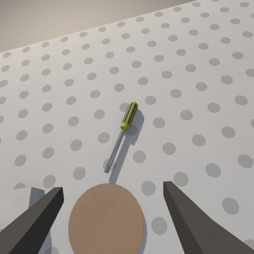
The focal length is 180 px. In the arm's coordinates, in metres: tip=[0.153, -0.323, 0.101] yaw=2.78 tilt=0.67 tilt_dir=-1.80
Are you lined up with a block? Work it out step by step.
Block: pixel (16, 203)
Spot straight below the gripper: (124, 199)
Gap right in the image ≈ -0.131 m
Gap up in the image ≈ 0.001 m
Image right, in the arm's axes = (cos(yaw), sin(yaw)) = (cos(2.78), sin(2.78)) = (-0.935, 0.354)
Image up, in the arm's axes = (-sin(yaw), cos(yaw)) = (-0.354, -0.935)
Move = gap right * image right + gap up * image up = -0.131 * (-0.935, 0.354) + 0.001 * (-0.354, -0.935) = (0.122, -0.047) m
Target = tip + move = (0.153, -0.323) + (0.122, -0.047) = (0.275, -0.370) m
Distance to move = sqrt(0.122^2 + (-0.047)^2) = 0.131 m
Lined up (within 0.02 m)? 0.131 >= 0.02, so no
